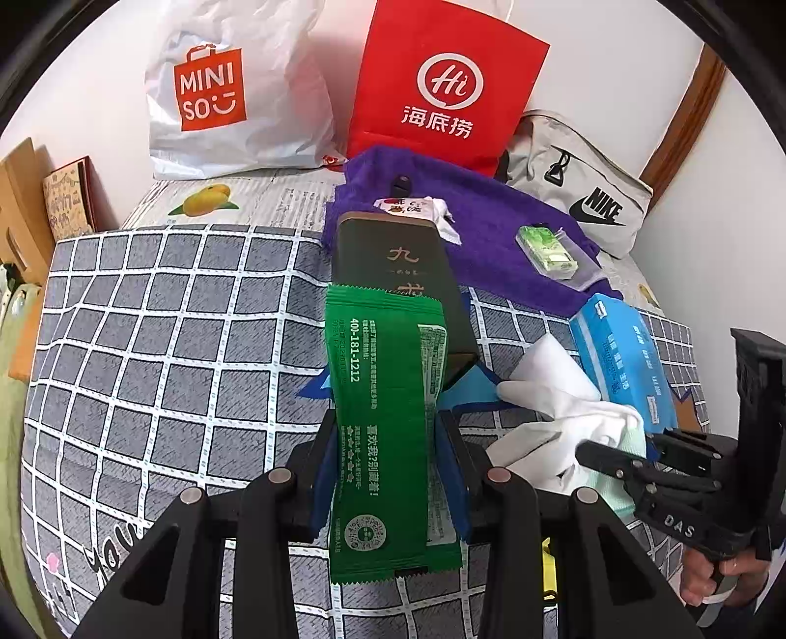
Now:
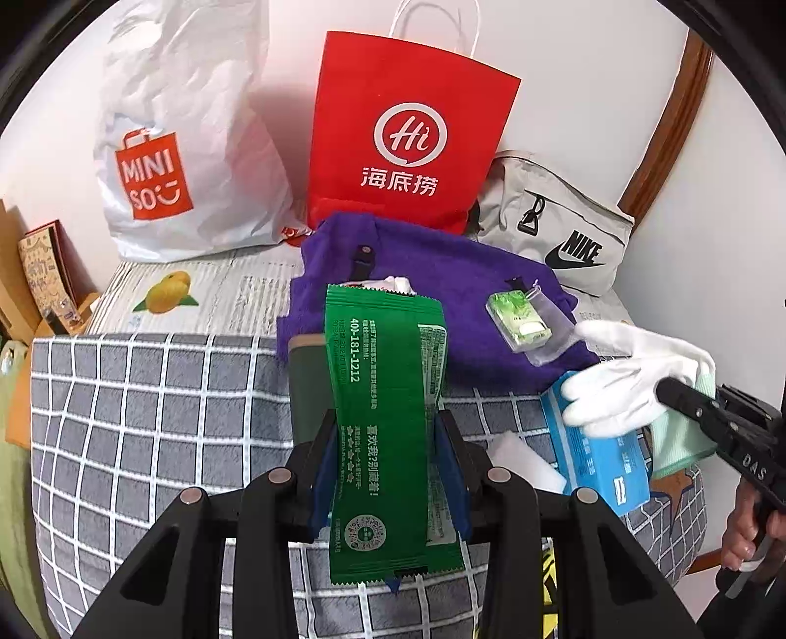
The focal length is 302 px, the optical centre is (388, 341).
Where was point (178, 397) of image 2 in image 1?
[210, 278]
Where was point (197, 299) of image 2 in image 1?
[237, 204]
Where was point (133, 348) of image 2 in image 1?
[168, 235]
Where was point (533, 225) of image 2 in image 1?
[559, 176]
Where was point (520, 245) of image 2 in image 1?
[546, 194]
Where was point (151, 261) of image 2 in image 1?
[189, 178]
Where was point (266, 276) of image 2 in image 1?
[307, 190]
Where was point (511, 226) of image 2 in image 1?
[538, 176]
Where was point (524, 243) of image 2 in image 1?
[550, 192]
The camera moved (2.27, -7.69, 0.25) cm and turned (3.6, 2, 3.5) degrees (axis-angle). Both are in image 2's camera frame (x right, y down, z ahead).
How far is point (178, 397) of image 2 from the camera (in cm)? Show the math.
Match in image 1: (210, 278)
Lens distortion: too large to triangulate
Depth ≈ 20.8 cm
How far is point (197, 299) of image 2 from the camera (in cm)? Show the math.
Match in image 1: (237, 204)
Lens distortion: too large to triangulate
Depth ≈ 27.9 cm
